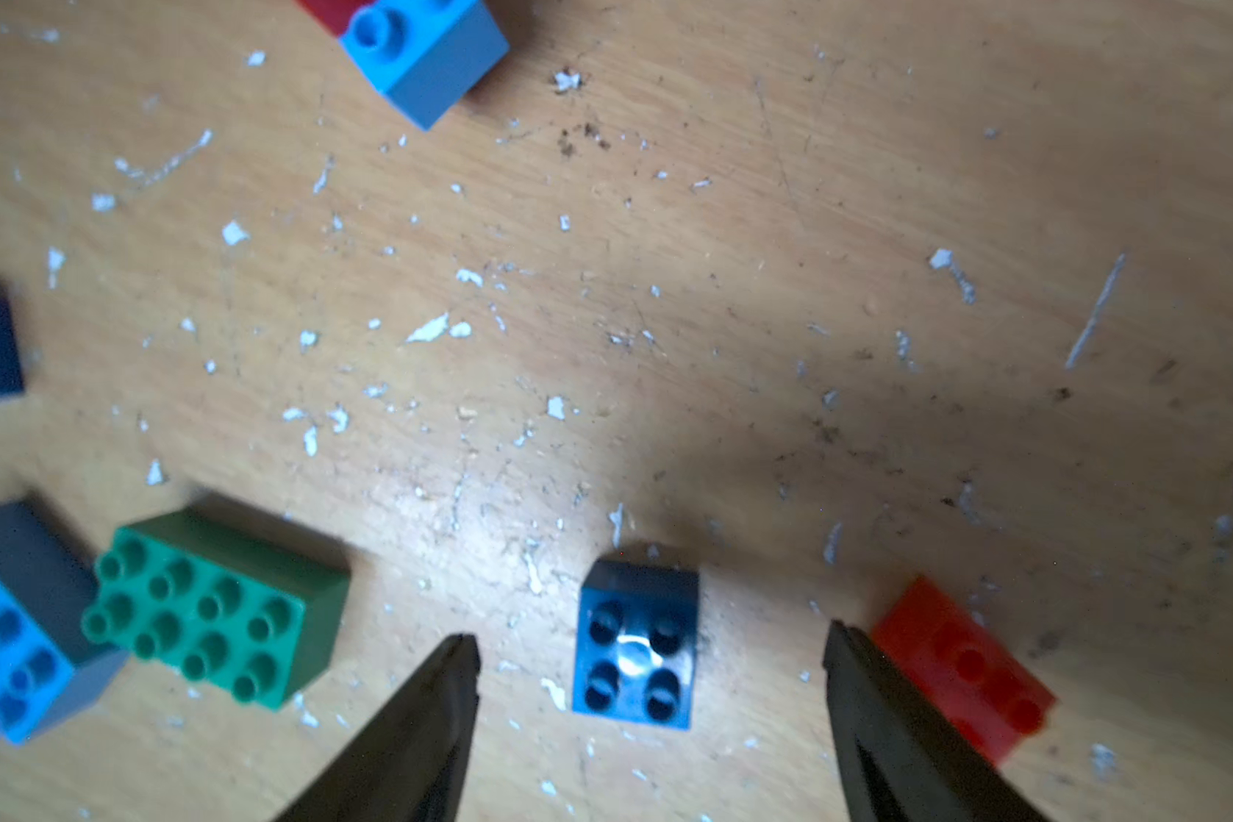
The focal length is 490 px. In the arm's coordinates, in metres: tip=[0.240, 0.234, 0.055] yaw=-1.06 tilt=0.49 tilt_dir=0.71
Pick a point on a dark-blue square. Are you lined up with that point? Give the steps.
Dark-blue square: at (638, 612)
Where the gripper would land: (655, 587)
Gap right in the picture ≈ -0.004 m
Gap up in the picture ≈ -0.006 m
Picture right, in the arm's axes = (cos(yaw), sin(yaw)) = (cos(-1.06), sin(-1.06)) = (0.489, -0.872)
Picture up, in the arm's axes = (-sin(yaw), cos(yaw)) = (0.872, 0.489)
Move = gap right × picture right + gap up × picture up = -0.004 × (0.489, -0.872) + (-0.006) × (0.872, 0.489) = (-0.007, 0.001) m
Target = tip + move = (0.240, 0.234) + (-0.007, 0.001) = (0.233, 0.235) m
Length of the move = √((-0.007)² + 0.001²) = 0.007 m
Lined up (within 0.02 m)? 0.007 < 0.02, so yes
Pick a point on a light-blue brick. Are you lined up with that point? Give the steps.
Light-blue brick: at (422, 42)
Where the gripper would land: (655, 587)
Gap right in the picture ≈ -0.051 m
Gap up in the picture ≈ 0.122 m
Picture right, in the arm's axes = (cos(yaw), sin(yaw)) = (cos(-1.06), sin(-1.06)) = (0.489, -0.872)
Picture up, in the arm's axes = (-sin(yaw), cos(yaw)) = (0.872, 0.489)
Move = gap right × picture right + gap up × picture up = -0.051 × (0.489, -0.872) + 0.122 × (0.872, 0.489) = (0.081, 0.104) m
Target = tip + move = (0.240, 0.234) + (0.081, 0.104) = (0.321, 0.338) m
Length of the move = √(0.081² + 0.104²) = 0.132 m
Lined up (within 0.02 m)? 0.132 ≥ 0.02, so no
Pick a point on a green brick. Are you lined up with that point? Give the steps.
Green brick: at (212, 603)
Where the gripper would land: (655, 587)
Gap right in the picture ≈ -0.125 m
Gap up in the picture ≈ -0.009 m
Picture right, in the arm's axes = (cos(yaw), sin(yaw)) = (cos(-1.06), sin(-1.06)) = (0.489, -0.872)
Picture up, in the arm's axes = (-sin(yaw), cos(yaw)) = (0.872, 0.489)
Move = gap right × picture right + gap up × picture up = -0.125 × (0.489, -0.872) + (-0.009) × (0.872, 0.489) = (-0.069, 0.105) m
Target = tip + move = (0.240, 0.234) + (-0.069, 0.105) = (0.171, 0.339) m
Length of the move = √((-0.069)² + 0.105²) = 0.126 m
Lined up (within 0.02 m)? 0.126 ≥ 0.02, so no
